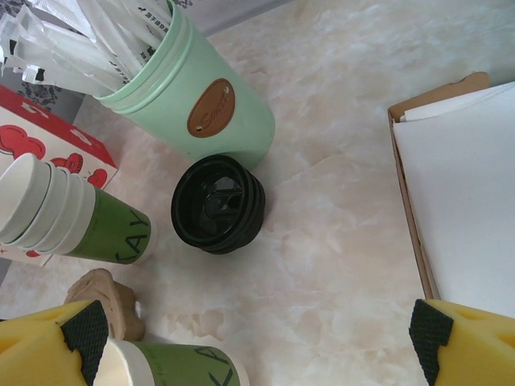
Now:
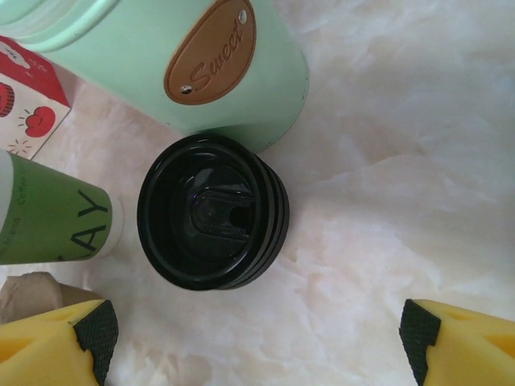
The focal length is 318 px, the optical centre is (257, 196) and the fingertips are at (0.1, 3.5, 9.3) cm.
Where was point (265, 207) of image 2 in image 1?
[247, 190]
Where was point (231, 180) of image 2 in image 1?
[228, 184]
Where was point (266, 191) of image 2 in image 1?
[247, 182]
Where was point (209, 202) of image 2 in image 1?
[216, 198]
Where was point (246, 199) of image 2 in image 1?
[237, 192]
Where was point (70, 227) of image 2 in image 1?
[125, 232]
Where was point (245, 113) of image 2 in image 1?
[234, 143]
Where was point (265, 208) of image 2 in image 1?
[247, 191]
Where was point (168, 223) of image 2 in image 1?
[190, 216]
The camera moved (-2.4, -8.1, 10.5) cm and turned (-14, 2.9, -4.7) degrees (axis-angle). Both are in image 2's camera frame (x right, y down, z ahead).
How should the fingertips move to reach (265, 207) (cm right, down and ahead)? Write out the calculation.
Match in image 1: (247, 190)
Lens distortion: small
With the camera's turn undone = (247, 190) rotated by (14, -2.9, 4.7) degrees = (234, 109)
Parallax in y = 109 - 207 = -98 px
Pixels from centre = 109 - 196 = -87 px
Depth = (focal length · move down - pixels from centre · move ahead) / parallax = (318 · (-8.1) - (-87) · 10.5) / (-98) = (-2575.8 - (-913.5)) / (-98) = -1662.3 / (-98) = 17.0 cm
Right of the camera = (x - centre x) · depth / focal length = (265 - 257) · 17.0 / 318 = 0.4 cm
Down from the camera = (y - centre y) · depth / focal length = (207 - 196) · 17.0 / 318 = 0.6 cm
Offset = (right, down, depth) - fingertips = (0.4, 0.6, 17.0) - (0.1, 3.5, 9.3) = (0.3, -2.9, 7.7) cm
If I closed now, would that point be between the fingertips? no
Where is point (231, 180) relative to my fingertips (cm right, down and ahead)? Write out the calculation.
Match in image 1: (228, 184)
Lens distortion: small
With the camera's turn undone = (228, 184) rotated by (14, -2.9, 4.7) degrees = (215, 100)
Parallax in y = 100 - 180 = -80 px
Pixels from centre = 100 - 196 = -96 px
Depth = (focal length · move down - pixels from centre · move ahead) / parallax = (318 · (-8.1) - (-96) · 10.5) / (-80) = (-2575.8 - (-1008)) / (-80) = -1567.8 / (-80) = 19.6 cm
Right of the camera = (x - centre x) · depth / focal length = (231 - 257) · 19.6 / 318 = -1.6 cm
Down from the camera = (y - centre y) · depth / focal length = (180 - 196) · 19.6 / 318 = -1.0 cm
Offset = (right, down, depth) - fingertips = (-1.6, -1.0, 19.6) - (0.1, 3.5, 9.3) = (-1.7, -4.5, 10.3) cm
If I closed now, would that point be between the fingertips? no
